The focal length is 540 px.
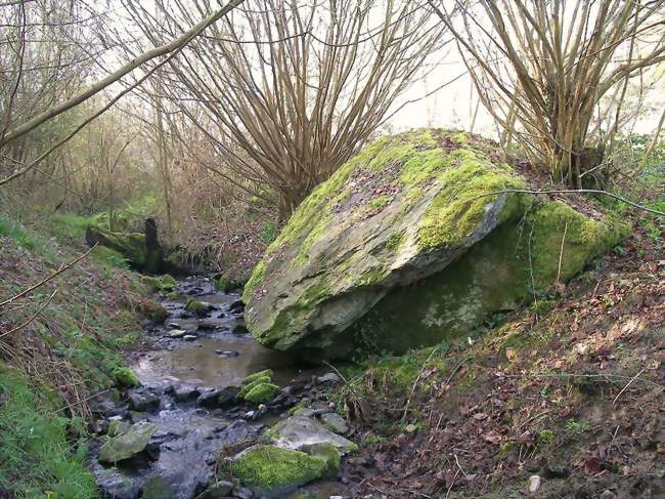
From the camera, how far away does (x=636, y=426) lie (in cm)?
283

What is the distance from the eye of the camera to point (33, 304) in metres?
5.15

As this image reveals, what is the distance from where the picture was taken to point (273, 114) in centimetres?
887

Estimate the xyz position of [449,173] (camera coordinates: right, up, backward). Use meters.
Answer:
(1.11, 0.71, -5.05)

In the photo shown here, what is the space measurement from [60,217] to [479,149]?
877cm

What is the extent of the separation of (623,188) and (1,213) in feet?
25.2

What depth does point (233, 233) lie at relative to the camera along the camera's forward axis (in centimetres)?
1141

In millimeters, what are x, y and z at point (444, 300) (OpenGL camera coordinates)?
(1014, -463, -4844)

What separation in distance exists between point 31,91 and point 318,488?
5.64 meters

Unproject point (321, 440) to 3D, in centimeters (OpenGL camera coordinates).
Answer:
(-8, -149, -419)

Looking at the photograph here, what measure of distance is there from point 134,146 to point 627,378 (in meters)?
14.1

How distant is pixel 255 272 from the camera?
714cm

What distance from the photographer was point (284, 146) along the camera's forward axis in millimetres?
9141

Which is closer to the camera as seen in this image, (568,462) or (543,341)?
(568,462)

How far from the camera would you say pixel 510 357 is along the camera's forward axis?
13.2 ft

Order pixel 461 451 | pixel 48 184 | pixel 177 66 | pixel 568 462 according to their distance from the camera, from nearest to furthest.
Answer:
pixel 568 462 < pixel 461 451 < pixel 177 66 < pixel 48 184

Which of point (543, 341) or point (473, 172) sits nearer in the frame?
point (543, 341)

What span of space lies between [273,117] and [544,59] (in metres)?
4.84

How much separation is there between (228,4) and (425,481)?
303 cm

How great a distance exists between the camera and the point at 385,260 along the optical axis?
478 centimetres

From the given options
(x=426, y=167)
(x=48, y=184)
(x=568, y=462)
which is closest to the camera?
(x=568, y=462)

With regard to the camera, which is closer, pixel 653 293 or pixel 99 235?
pixel 653 293

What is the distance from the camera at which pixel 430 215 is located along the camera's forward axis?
475 cm
